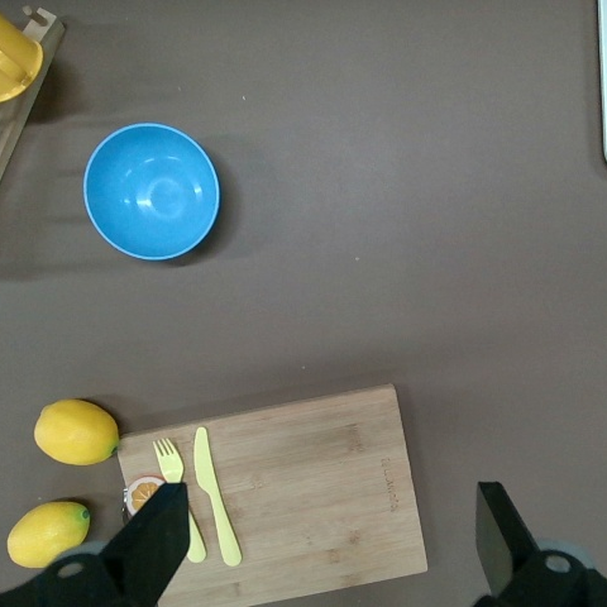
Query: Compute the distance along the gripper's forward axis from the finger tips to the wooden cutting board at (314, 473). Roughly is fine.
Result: approximately 39 cm
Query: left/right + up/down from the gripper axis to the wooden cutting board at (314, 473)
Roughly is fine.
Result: 5 cm to the left, 17 cm down
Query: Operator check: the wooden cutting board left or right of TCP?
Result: left
